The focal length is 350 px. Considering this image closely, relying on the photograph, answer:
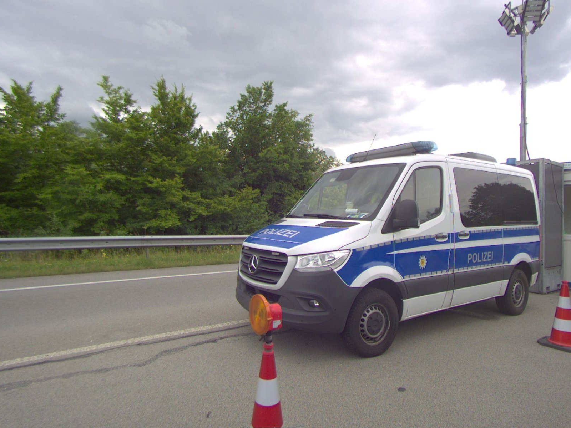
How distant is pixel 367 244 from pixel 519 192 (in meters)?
3.66

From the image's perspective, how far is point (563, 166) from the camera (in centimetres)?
792

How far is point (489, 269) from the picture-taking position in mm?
4977

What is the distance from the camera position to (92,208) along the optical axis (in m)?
13.6

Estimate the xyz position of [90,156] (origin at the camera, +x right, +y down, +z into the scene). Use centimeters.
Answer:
(-787, -222, 1434)

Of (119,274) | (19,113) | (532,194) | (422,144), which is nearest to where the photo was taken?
(422,144)

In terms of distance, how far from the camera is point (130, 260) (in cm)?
953

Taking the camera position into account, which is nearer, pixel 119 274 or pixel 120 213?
pixel 119 274

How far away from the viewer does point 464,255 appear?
186 inches

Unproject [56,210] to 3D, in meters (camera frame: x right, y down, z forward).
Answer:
(-8.72, -0.14, 13.51)

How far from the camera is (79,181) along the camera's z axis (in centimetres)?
1343

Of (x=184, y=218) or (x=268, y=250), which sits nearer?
(x=268, y=250)

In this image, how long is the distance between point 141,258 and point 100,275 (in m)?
1.80

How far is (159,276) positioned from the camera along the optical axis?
311 inches

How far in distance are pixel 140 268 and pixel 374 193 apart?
20.0ft

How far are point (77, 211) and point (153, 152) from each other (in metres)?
4.21

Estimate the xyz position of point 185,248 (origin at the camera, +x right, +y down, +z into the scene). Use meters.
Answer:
(-4.05, 1.35, 14.24)

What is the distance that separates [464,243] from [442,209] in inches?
26.0

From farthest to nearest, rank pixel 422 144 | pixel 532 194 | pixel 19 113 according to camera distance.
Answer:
pixel 19 113 → pixel 532 194 → pixel 422 144

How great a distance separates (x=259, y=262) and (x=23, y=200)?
1667 centimetres

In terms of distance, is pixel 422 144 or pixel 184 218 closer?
pixel 422 144

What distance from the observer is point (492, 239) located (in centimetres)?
507

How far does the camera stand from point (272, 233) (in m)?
4.00
